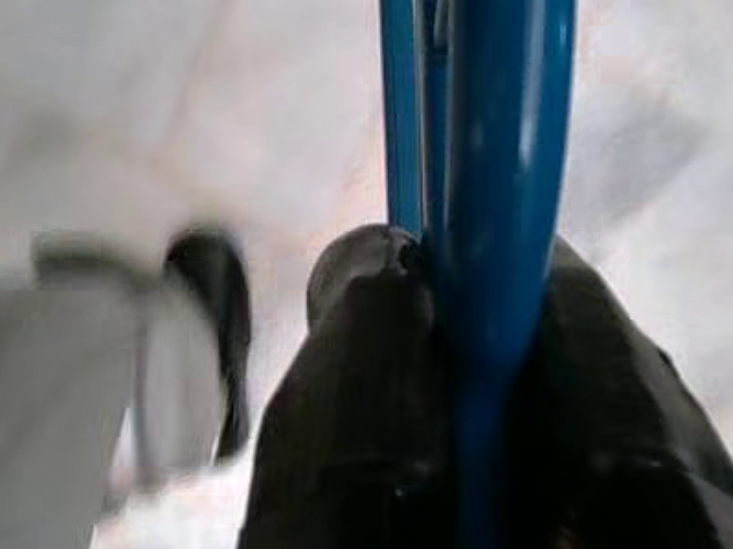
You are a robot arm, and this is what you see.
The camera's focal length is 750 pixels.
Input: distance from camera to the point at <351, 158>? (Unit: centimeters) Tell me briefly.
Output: From the lens, the point at <351, 158> is about 61.8cm away.
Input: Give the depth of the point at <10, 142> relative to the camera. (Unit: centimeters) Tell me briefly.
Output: The point at <10, 142> appears at a camera distance of 58.5cm.
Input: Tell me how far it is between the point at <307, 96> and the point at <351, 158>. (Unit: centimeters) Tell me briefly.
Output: Measured in 3D, the distance from the point at <307, 96> to the point at <351, 158> is 6.3cm.
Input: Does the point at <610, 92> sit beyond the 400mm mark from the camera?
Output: Yes
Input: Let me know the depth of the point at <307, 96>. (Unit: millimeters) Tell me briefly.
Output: The point at <307, 96> is at a depth of 609mm.
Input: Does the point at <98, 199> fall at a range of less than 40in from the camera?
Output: Yes
